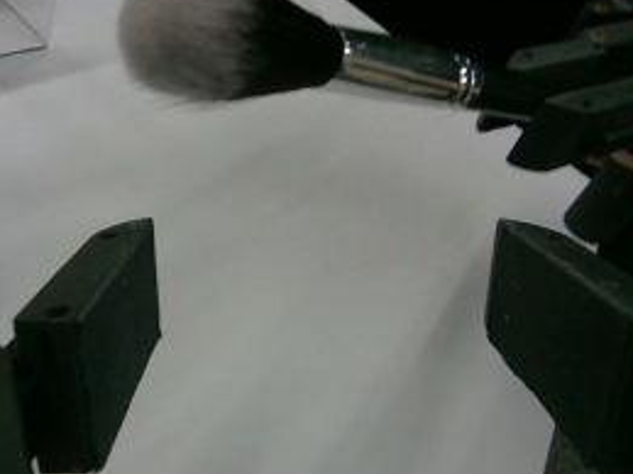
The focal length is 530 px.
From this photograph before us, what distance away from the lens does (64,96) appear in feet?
0.867

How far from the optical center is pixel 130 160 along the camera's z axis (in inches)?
10.25

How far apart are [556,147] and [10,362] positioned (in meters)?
0.141

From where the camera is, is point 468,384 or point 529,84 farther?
point 468,384

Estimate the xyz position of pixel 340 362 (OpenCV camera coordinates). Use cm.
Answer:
(1.1, 5.8, 24.8)

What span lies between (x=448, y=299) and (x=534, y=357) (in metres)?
0.226

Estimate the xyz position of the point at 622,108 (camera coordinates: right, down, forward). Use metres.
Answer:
(0.084, -0.036, 0.150)

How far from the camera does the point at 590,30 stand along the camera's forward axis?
180 mm

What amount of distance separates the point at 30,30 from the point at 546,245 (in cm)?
27.4

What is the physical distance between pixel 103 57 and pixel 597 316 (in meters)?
0.299

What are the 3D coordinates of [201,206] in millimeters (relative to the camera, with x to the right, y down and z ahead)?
(-58, -16, 265)

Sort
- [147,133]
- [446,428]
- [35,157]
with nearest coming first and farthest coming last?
[35,157] → [446,428] → [147,133]

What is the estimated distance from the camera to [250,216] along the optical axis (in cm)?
27.7

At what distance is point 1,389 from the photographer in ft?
0.191

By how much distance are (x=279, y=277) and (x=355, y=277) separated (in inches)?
1.84

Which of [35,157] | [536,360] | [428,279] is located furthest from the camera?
[428,279]

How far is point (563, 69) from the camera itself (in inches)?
6.50

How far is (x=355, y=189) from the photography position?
0.335 meters

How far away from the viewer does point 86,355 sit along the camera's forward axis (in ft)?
0.225

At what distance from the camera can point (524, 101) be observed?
153mm

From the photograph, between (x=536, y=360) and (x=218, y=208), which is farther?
(x=218, y=208)

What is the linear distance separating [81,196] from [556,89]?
7.65 inches

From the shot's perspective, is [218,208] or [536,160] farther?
[218,208]
